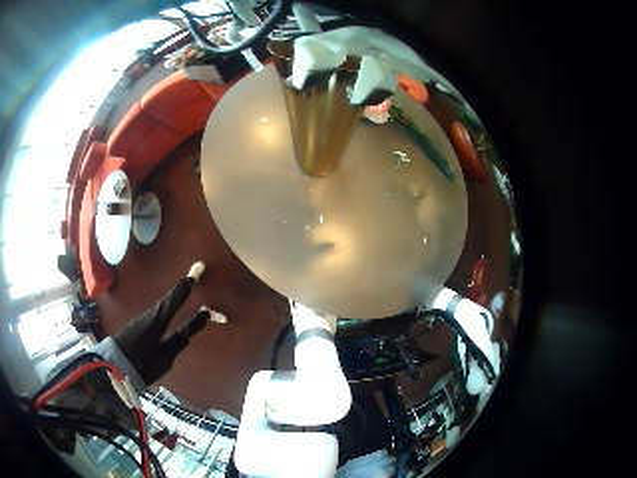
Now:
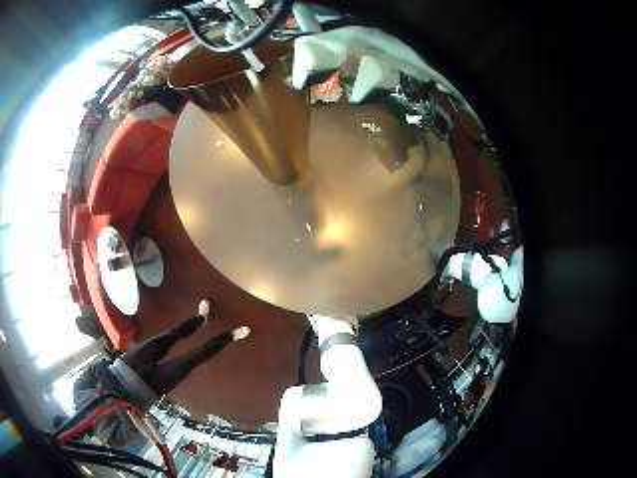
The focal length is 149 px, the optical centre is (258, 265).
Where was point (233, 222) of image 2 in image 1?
[252, 194]
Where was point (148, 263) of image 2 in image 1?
[145, 219]
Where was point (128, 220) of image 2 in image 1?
[141, 170]
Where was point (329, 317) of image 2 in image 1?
[311, 310]
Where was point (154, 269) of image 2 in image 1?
[149, 226]
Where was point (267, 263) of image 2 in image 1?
[271, 242]
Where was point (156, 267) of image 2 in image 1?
[152, 225]
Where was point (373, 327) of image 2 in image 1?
[346, 338]
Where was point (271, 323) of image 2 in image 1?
[247, 312]
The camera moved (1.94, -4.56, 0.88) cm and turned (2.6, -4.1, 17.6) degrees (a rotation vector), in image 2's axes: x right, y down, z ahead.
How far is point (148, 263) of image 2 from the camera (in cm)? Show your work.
Match in image 1: (145, 219)
Lens distortion: too large to triangulate
Depth ≈ 143.6 cm
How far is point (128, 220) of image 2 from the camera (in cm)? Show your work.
Match in image 1: (141, 170)
Lens distortion: too large to triangulate
Depth ≈ 119.8 cm
